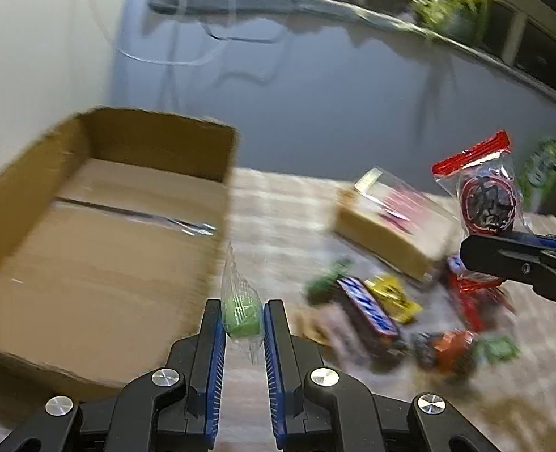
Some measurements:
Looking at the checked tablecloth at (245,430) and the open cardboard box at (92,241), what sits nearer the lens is the checked tablecloth.
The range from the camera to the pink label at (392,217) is 303 mm.
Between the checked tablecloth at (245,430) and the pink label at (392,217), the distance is 215 mm.
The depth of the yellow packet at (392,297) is 266 mm.
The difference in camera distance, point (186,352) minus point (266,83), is -619 mm.
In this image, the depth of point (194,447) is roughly 64 mm.
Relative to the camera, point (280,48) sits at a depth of 663 mm.
